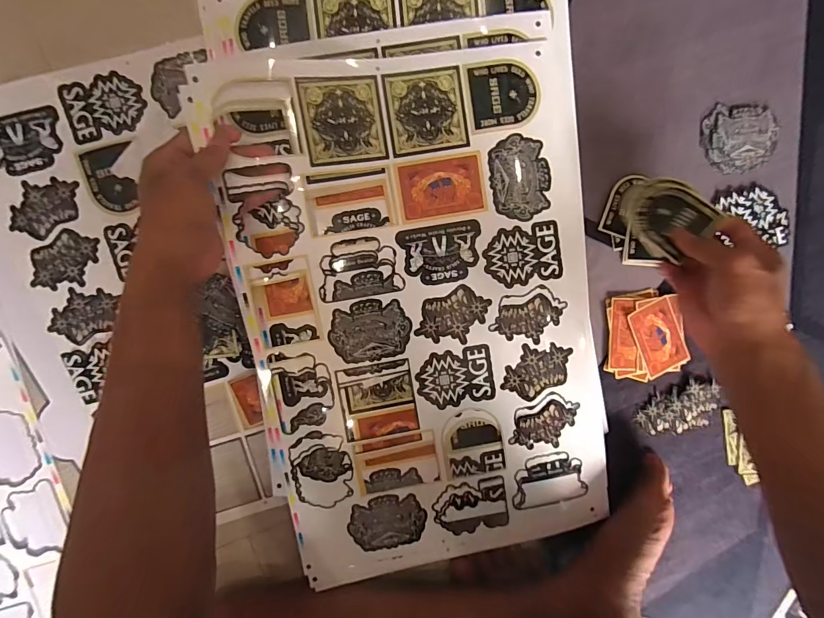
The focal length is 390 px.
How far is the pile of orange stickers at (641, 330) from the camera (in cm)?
43.2
